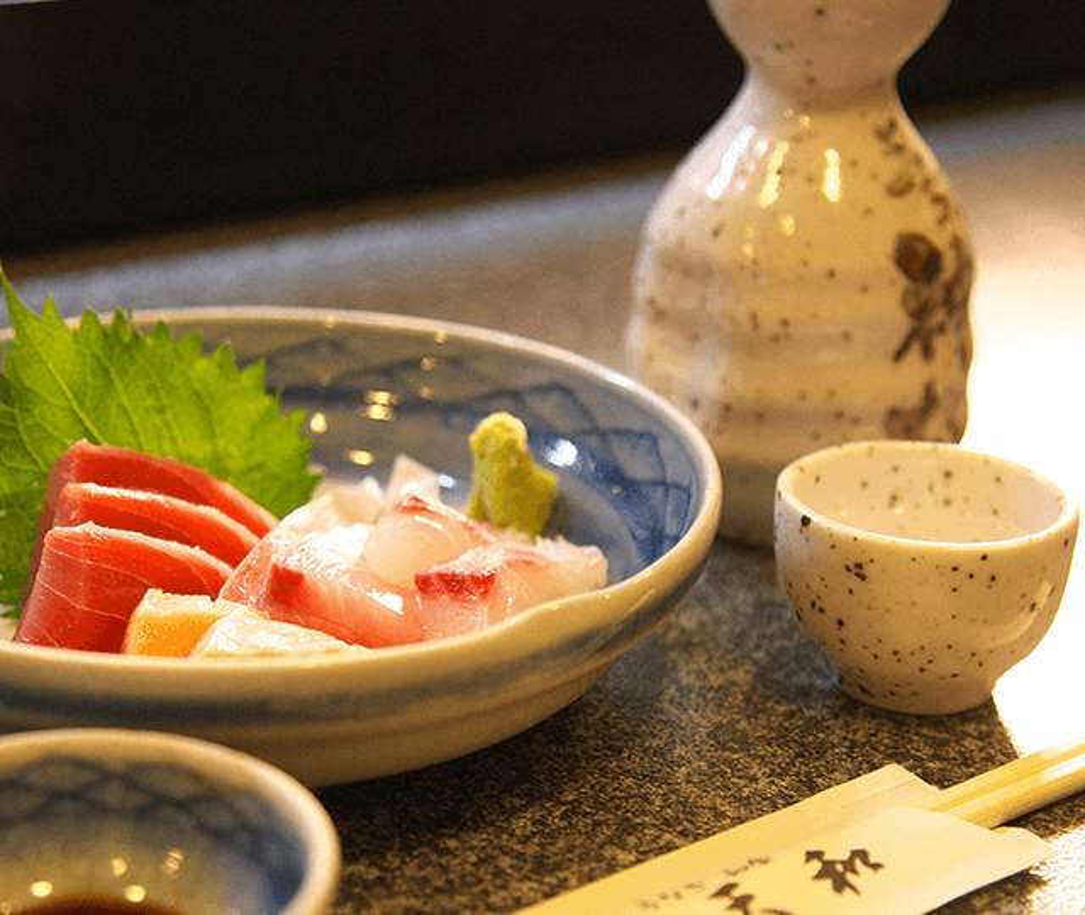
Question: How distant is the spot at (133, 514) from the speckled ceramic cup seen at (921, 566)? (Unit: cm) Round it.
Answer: 14

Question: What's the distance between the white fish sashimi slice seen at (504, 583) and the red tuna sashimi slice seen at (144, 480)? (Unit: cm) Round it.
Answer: 8

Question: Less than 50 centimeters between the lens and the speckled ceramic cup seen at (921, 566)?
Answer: Yes

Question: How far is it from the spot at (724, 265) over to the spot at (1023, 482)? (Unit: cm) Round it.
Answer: 8

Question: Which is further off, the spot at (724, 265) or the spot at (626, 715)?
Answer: spot at (724, 265)

